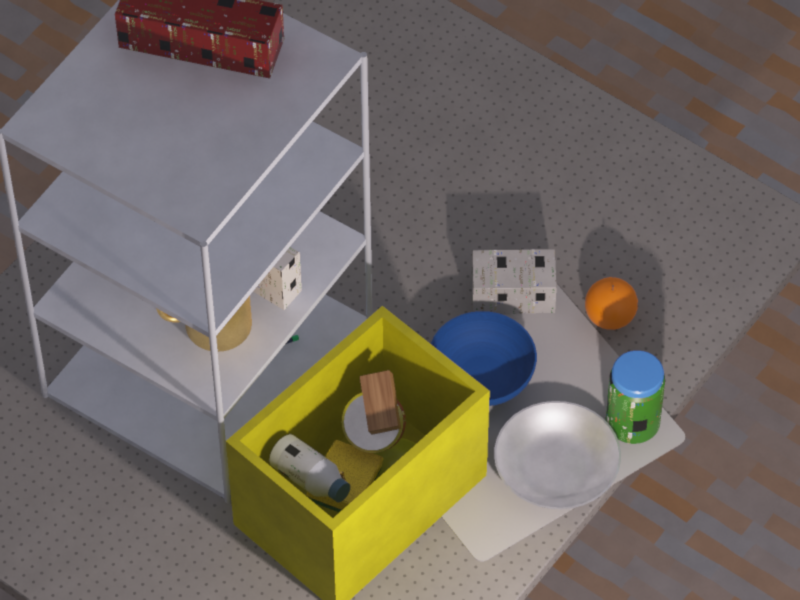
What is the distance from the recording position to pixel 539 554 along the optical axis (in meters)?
4.492

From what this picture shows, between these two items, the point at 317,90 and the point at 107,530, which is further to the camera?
the point at 107,530

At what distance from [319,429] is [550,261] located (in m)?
0.439

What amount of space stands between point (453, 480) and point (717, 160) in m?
0.724

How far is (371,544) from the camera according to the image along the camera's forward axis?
4389 millimetres

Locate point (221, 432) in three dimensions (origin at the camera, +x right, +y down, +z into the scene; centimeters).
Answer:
(-24.0, 17.8, 438.6)

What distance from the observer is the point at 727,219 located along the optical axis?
480.9 centimetres

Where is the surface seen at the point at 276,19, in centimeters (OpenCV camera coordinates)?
(-15.7, -35.6, 413.8)

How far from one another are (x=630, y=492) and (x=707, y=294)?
2.769ft

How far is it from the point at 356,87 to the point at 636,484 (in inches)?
38.18

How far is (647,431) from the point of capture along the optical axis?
456.3cm

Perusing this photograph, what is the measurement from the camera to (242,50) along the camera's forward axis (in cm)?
413.9

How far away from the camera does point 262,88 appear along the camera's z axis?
416.5 centimetres

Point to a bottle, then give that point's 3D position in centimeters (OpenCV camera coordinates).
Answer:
(308, 469), at (-12.2, 22.7, 435.8)

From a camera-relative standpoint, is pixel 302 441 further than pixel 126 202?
Yes

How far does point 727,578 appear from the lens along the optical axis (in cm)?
541.4

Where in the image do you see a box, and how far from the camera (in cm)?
(205, 32), 412.8 cm

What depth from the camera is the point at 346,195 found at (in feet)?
15.870

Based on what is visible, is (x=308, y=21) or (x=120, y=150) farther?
(x=308, y=21)
